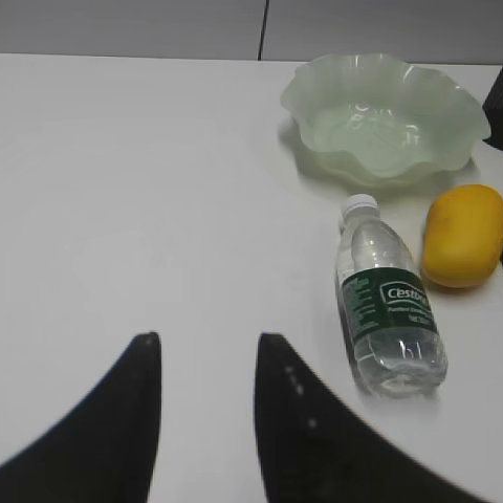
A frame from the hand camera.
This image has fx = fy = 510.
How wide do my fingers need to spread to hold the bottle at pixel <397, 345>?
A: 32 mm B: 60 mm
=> B
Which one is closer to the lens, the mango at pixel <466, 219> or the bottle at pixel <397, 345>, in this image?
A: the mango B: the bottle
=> B
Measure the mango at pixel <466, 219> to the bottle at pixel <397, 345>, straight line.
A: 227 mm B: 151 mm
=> B
